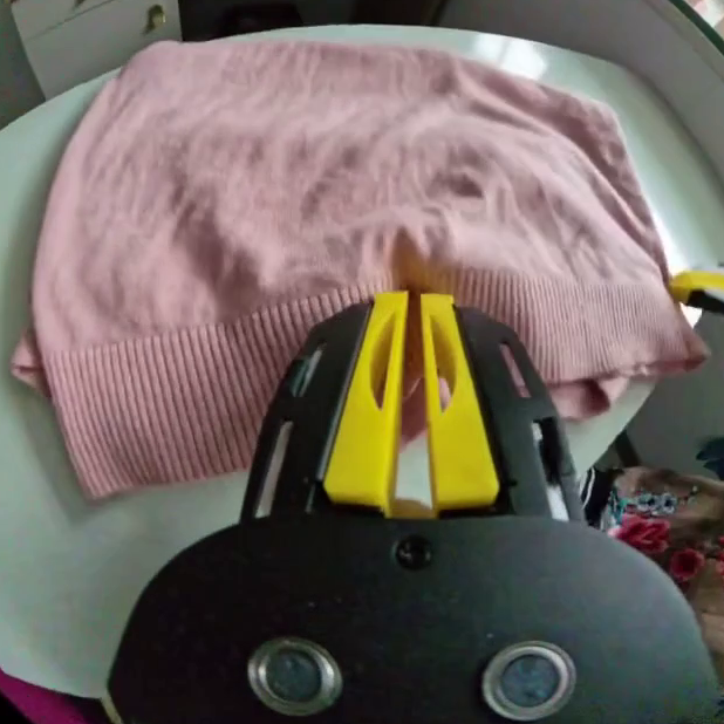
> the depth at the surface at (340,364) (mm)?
93 mm.
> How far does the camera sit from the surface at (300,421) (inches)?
3.2 in.
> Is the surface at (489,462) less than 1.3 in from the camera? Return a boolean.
False
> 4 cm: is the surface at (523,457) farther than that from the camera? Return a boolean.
True
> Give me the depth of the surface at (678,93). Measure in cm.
28.8 cm.
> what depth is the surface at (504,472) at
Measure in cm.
6.5 cm.
